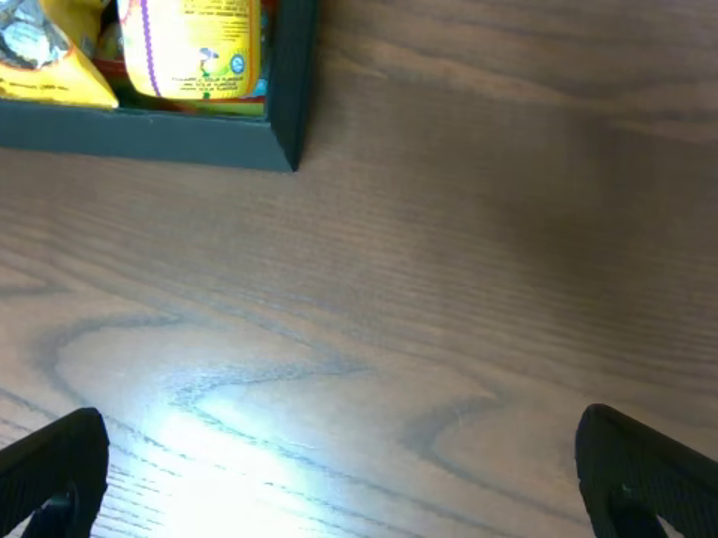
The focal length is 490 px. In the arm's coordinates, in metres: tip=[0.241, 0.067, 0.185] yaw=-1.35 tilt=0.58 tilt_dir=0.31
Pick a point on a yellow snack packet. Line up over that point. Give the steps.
Yellow snack packet: at (192, 38)
Where the gripper would land: (355, 376)
Offset right in the picture ≈ -0.067 m
Offset up in the picture ≈ 0.147 m
Picture right, in the arm's axes = (cos(yaw), sin(yaw)) = (cos(-1.35), sin(-1.35)) = (0.219, -0.976)
Picture up, in the arm's axes = (-sin(yaw), cos(yaw)) = (0.976, 0.219)
Move = offset right · picture right + offset up · picture up = -0.067 · (0.219, -0.976) + 0.147 · (0.976, 0.219) = (0.129, 0.098) m
Target = tip + move = (0.241, 0.067) + (0.129, 0.098) = (0.370, 0.165) m
Length of the move = √(0.129² + 0.098²) = 0.162 m
Lined up before the move (within 0.02 m)? 0.162 ≥ 0.02, so no
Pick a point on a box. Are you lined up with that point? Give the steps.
Box: at (228, 141)
Where the gripper would land: (355, 376)
Offset right in the picture ≈ -0.066 m
Offset up in the picture ≈ 0.125 m
Picture right, in the arm's axes = (cos(yaw), sin(yaw)) = (cos(-1.35), sin(-1.35)) = (0.219, -0.976)
Picture up, in the arm's axes = (-sin(yaw), cos(yaw)) = (0.976, 0.219)
Move = offset right · picture right + offset up · picture up = -0.066 · (0.219, -0.976) + 0.125 · (0.976, 0.219) = (0.108, 0.092) m
Target = tip + move = (0.241, 0.067) + (0.108, 0.092) = (0.349, 0.159) m
Length of the move = √(0.108² + 0.092²) = 0.142 m
Lined up (within 0.02 m)? 0.142 ≥ 0.02, so no
